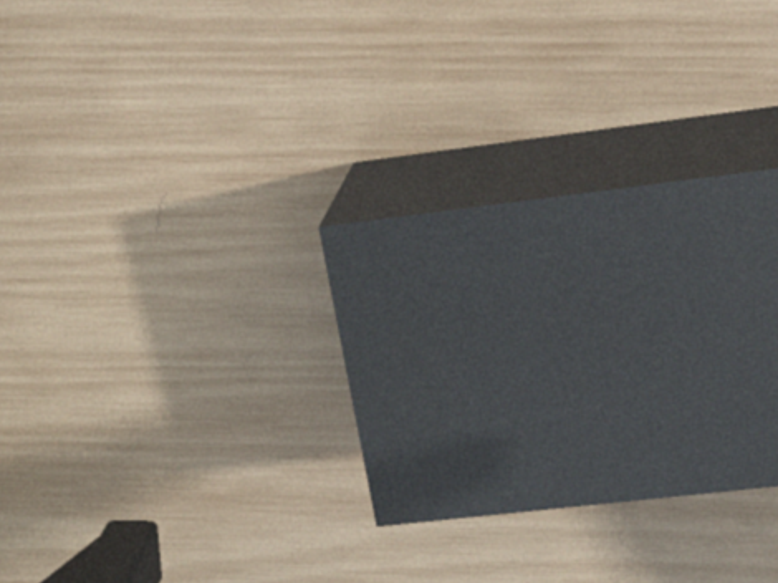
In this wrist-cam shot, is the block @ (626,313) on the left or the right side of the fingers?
Confirmed: right.
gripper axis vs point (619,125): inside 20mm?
no
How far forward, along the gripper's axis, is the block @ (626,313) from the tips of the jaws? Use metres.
0.050m along the approach axis.
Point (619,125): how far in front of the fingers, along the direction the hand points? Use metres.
Close to 0.090m.
